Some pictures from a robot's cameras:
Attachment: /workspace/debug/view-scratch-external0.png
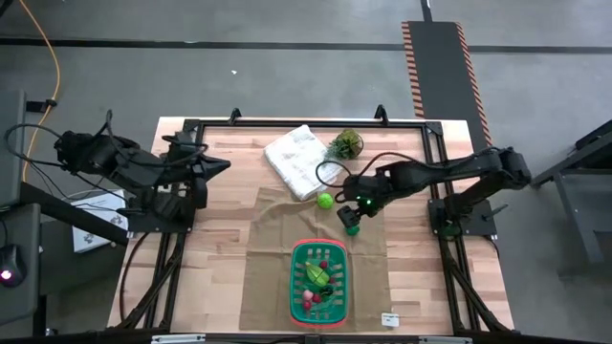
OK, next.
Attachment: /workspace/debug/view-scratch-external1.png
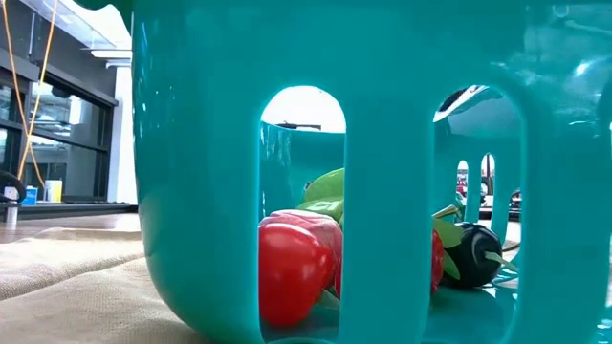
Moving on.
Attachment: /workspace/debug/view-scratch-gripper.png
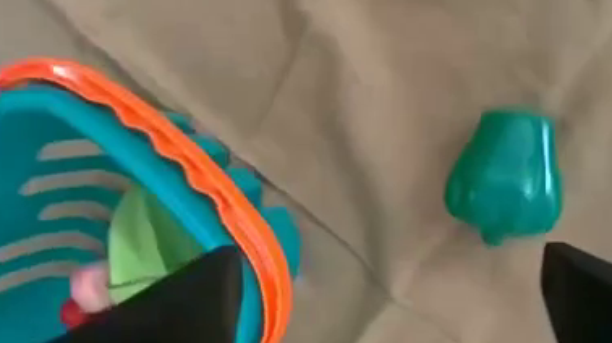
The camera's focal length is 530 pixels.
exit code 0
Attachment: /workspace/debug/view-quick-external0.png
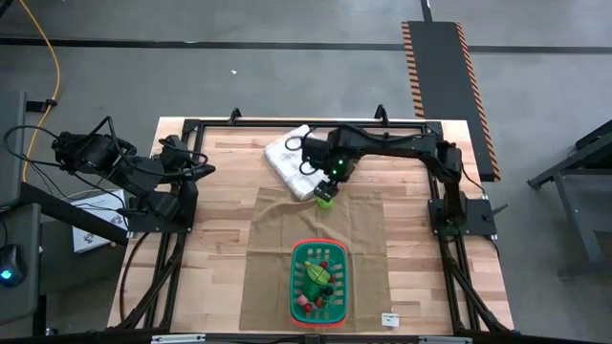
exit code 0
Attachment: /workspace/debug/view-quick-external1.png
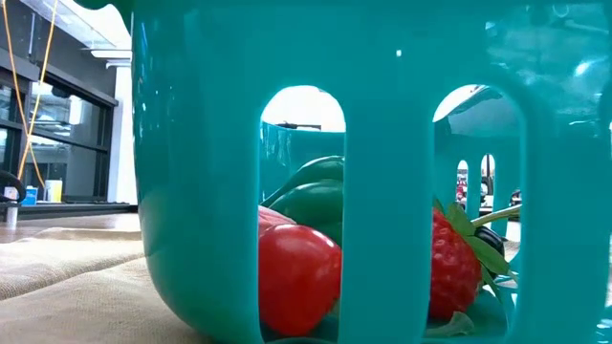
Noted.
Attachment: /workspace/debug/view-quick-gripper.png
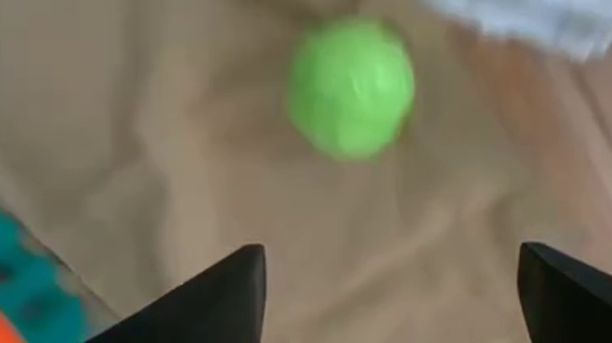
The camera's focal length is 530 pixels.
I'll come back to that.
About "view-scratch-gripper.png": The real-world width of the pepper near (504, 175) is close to 4.5 cm.
